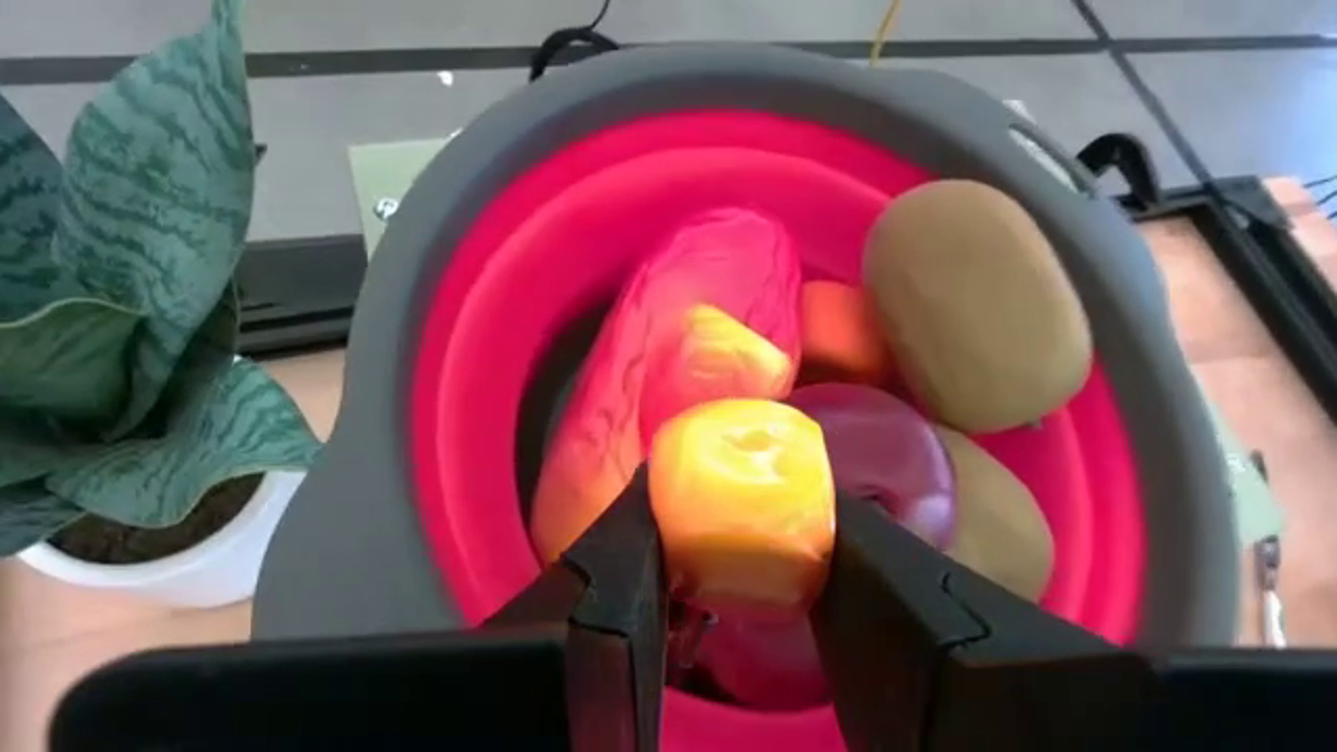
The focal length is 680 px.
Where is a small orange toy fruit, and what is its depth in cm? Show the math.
Position in the image: (740, 468)
Edges: (742, 400), (742, 617)
Apparent span = 617 − 400 = 217 px
Actual span ≈ 3.0 cm
Depth = focal length × actual span / apparent span = 680 × 3.0 / 217 = 9.4 cm
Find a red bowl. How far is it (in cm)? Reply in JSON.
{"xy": [573, 222], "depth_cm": 18.8}
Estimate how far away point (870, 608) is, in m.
0.073
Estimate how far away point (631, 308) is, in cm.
17.1
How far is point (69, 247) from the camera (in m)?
0.194
